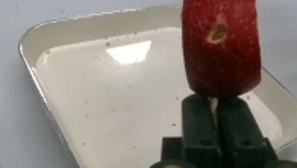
I need to know: is the spot at [56, 50] nearer the camera than the spot at [237, 152] is?
[A] Yes
[B] No
-> [B]
What is the distance between the camera and the spot at [136, 130]?
[A] 9 cm
[B] 40 cm
[C] 5 cm
[D] 19 cm
-> [D]
Tell me the distance from the viewpoint to the spot at [49, 73].
[A] 22 cm
[B] 11 cm
-> [A]
How far off is the spot at [73, 91] from whoever took this picture?
[A] 42 cm
[B] 21 cm
[C] 83 cm
-> [B]
